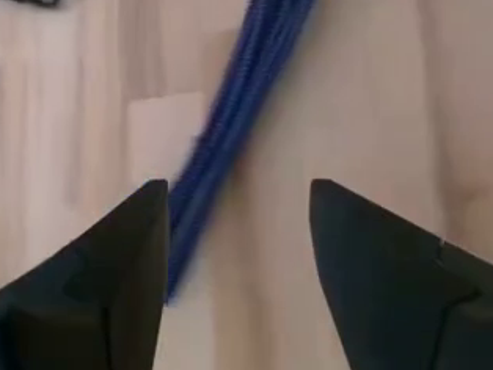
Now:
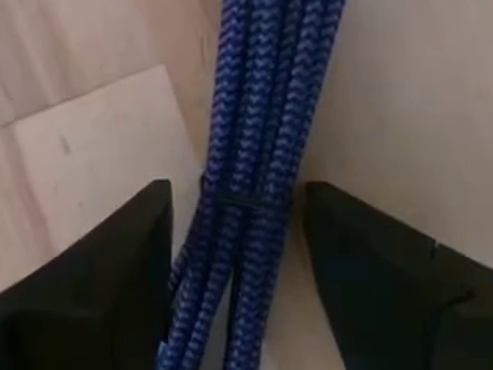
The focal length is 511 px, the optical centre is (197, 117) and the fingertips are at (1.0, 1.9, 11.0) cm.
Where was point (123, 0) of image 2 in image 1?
[197, 53]
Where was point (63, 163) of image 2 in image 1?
[146, 133]
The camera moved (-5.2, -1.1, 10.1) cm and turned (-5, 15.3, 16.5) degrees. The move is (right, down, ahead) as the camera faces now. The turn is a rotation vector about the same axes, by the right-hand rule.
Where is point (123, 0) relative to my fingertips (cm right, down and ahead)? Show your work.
In image 1: (197, 53)
Lens distortion: small
Corrected for the turn = (197, 53) rotated by (5, -15.3, -16.5) degrees = (32, 27)
Parallax in x = 32 − 123 = -91 px
Pixels from centre = 32 − 197 = -165 px
Depth = (focal length × move right − pixels from centre × move ahead) / parallax = (511 × (-5.2) − (-165) × 10.1) / (-91) = (-2657.2 − (-1666.5)) / (-91) = -990.7 / (-91) = 10.9 cm
Right of the camera = (x − centre x) × depth / focal length = (123 − 197) × 10.9 / 511 = -1.6 cm
Down from the camera = (y − centre y) × depth / focal length = (0 − 117) × 10.9 / 511 = -2.5 cm
From the fingertips = (right, down, depth) − fingertips = (-1.6, -2.5, 10.9) − (1.0, 1.9, 11.0) = (-2.6, -4.4, -0.1) cm
Between the fingers? no
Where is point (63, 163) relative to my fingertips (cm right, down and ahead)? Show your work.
In image 1: (146, 133)
Lens distortion: small
Corrected for the turn = (146, 133) rotated by (5, -15.3, -16.5) degrees = (3, 124)
Parallax in x = 3 − 63 = -60 px
Pixels from centre = 3 − 197 = -194 px
Depth = (focal length × move right − pixels from centre × move ahead) / parallax = (511 × (-5.2) − (-194) × 10.1) / (-60) = (-2657.2 − (-1959.4)) / (-60) = -697.8 / (-60) = 11.6 cm
Right of the camera = (x − centre x) × depth / focal length = (63 − 197) × 11.6 / 511 = -3.0 cm
Down from the camera = (y − centre y) × depth / focal length = (163 − 117) × 11.6 / 511 = 1.0 cm
From the fingertips = (right, down, depth) − fingertips = (-3.0, 1.0, 11.6) − (1.0, 1.9, 11.0) = (-4.0, -0.9, 0.6) cm
Between the fingers? maybe
